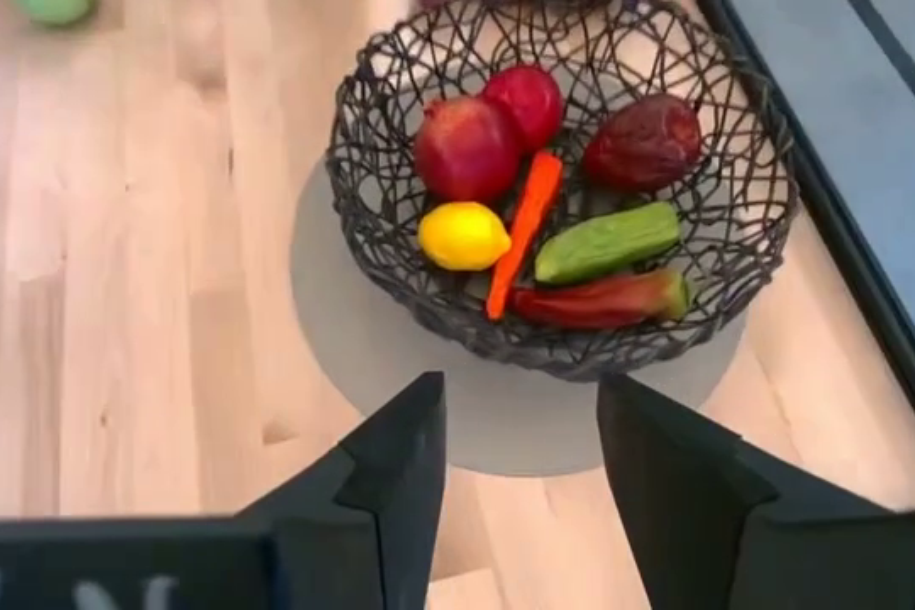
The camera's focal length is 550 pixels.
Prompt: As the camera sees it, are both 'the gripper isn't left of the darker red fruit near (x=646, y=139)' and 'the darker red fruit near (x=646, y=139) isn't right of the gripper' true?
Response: no

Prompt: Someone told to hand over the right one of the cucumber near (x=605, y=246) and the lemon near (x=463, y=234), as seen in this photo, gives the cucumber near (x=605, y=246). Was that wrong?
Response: no

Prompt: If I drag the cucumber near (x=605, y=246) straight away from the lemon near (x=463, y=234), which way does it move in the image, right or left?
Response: right

